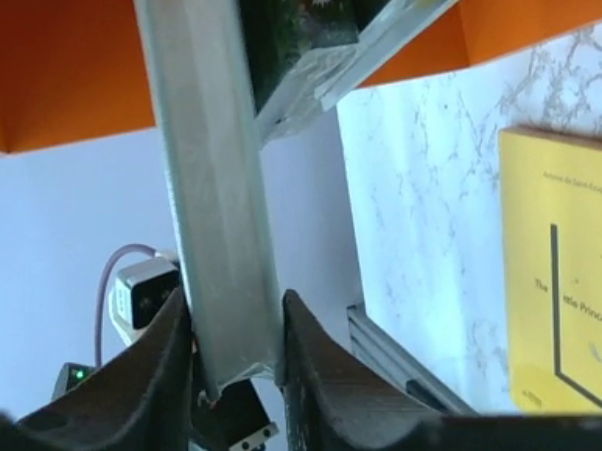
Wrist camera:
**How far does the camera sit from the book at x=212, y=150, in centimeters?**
Approximately 12.0 cm.

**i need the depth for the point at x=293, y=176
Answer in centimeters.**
The point at x=293, y=176 sits about 86.1 cm away.

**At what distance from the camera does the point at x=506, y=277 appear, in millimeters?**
Estimated at 460 mm.

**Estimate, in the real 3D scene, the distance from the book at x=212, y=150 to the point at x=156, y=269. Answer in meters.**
About 0.328 m, straight-line.

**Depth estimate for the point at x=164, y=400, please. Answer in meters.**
Around 0.086 m.

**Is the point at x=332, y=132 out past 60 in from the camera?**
No

